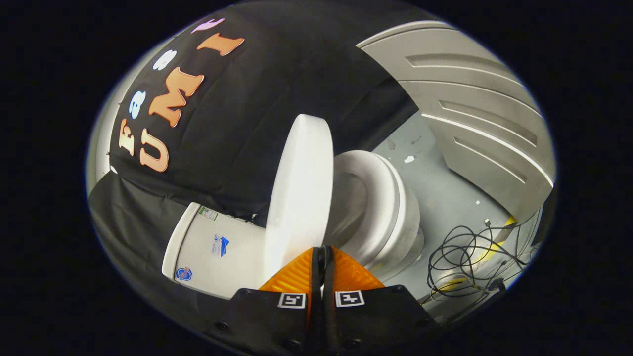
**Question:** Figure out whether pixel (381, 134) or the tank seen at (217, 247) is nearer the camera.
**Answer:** the tank seen at (217, 247)

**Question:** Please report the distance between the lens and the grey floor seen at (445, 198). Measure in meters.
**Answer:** 0.367 meters

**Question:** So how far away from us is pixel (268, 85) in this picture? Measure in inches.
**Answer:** 24.7 inches

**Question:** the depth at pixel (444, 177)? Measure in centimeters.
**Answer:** 40.2 centimeters

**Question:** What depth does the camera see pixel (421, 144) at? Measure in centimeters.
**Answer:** 54.8 centimeters

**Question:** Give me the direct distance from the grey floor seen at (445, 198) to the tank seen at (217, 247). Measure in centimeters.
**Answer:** 67.6 centimeters

